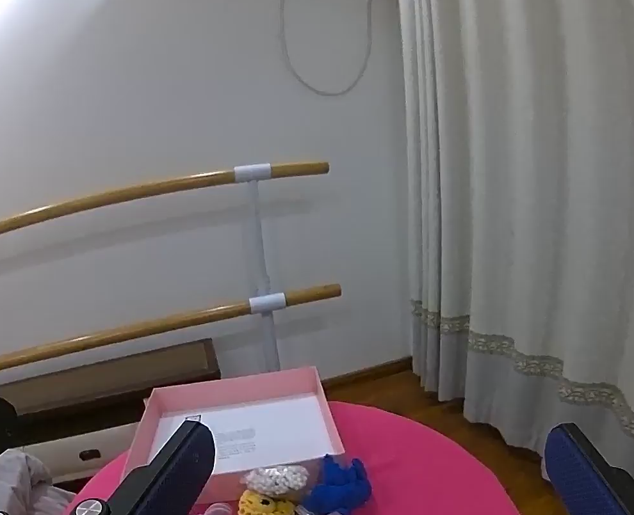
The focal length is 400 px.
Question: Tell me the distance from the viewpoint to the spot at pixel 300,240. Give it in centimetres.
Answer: The spot at pixel 300,240 sits about 178.9 cm away.

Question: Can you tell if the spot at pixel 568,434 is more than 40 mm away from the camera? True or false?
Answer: true

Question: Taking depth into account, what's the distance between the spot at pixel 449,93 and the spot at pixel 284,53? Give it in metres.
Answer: Close to 0.731 m.

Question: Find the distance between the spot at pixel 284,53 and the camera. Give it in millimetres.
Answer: The spot at pixel 284,53 sits about 1589 mm away.

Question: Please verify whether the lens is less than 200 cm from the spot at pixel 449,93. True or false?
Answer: true

